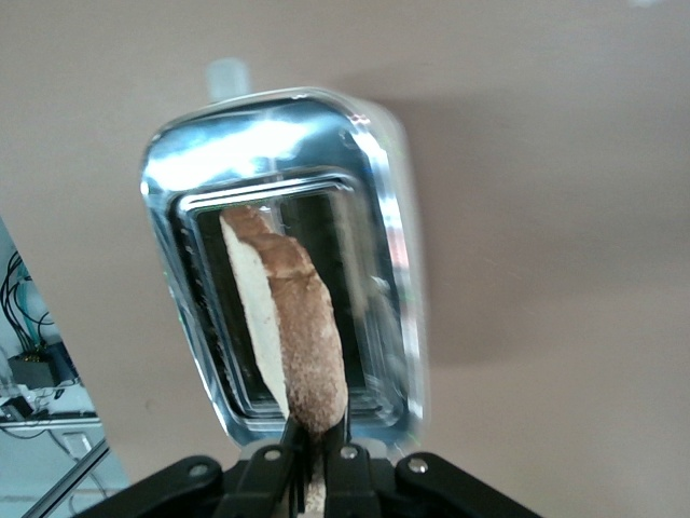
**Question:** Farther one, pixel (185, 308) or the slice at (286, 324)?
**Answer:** I think pixel (185, 308).

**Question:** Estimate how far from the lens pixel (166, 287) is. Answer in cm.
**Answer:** Somewhere near 48.0 cm.

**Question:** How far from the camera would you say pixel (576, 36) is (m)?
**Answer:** Close to 0.336 m.

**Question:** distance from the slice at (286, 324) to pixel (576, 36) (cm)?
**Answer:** Roughly 35.1 cm in a straight line.

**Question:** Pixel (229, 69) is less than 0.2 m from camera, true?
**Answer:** No

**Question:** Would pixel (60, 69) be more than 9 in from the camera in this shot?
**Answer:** Yes

